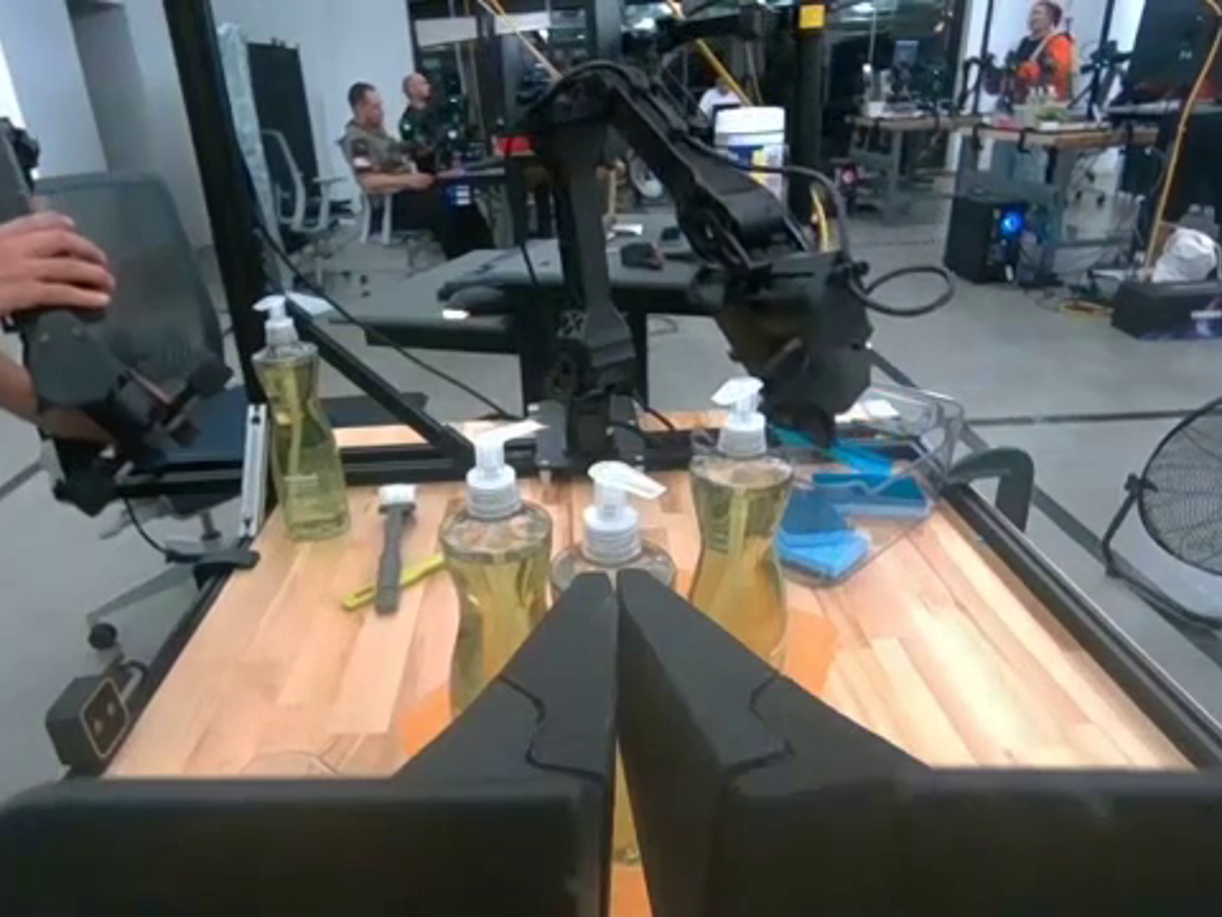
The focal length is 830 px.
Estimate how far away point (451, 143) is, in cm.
485.0
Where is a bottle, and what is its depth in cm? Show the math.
Position in the image: (309, 482)
Opposite edges: (268, 296), (321, 538)
Apparent span = sqrt((321 - 268)^2 + (538 - 296)^2) = 248 px
True span ≈ 24.9 cm
Depth = focal length * true span / apparent span = 830 * 24.9 / 248 = 83.3 cm
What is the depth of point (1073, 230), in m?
4.803
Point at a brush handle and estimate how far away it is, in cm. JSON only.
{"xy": [388, 574], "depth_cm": 77.2}
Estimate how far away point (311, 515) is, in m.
0.854
